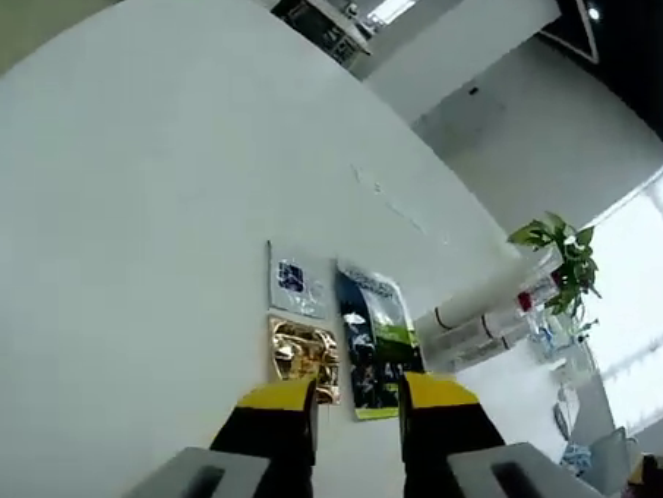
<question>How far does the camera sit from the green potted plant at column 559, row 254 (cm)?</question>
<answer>Roughly 25.4 cm</answer>
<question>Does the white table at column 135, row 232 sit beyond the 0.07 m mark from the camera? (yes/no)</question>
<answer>Yes</answer>
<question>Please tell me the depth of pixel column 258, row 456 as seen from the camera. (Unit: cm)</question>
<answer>Roughly 6.4 cm</answer>
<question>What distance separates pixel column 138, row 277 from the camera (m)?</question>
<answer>Roughly 0.156 m</answer>
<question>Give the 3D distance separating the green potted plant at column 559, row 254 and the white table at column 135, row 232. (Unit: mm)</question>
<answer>Roughly 368 mm</answer>
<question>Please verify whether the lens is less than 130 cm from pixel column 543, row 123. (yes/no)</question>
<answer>No</answer>
